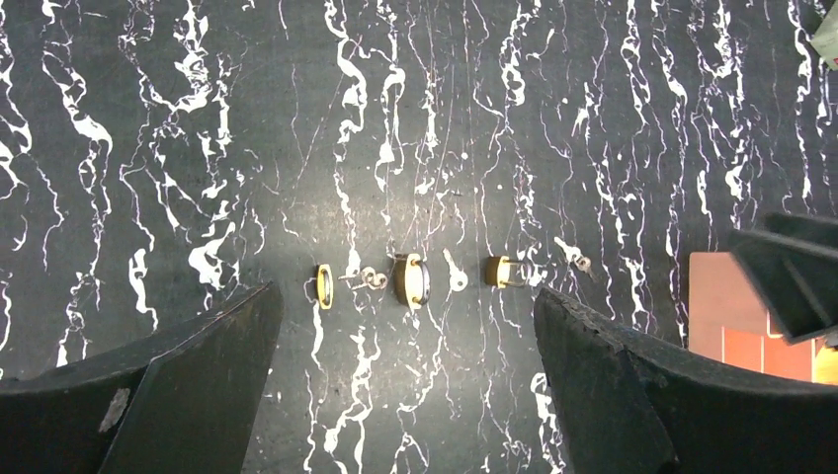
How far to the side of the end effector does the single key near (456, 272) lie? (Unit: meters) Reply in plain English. The TCP must translate sideways to align with the single key near (456, 272), by 0.047 m to the right.
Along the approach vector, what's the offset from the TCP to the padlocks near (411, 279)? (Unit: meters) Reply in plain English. Measured along the approach axis, the fingertips are short of the padlocks near (411, 279) by 0.130 m.
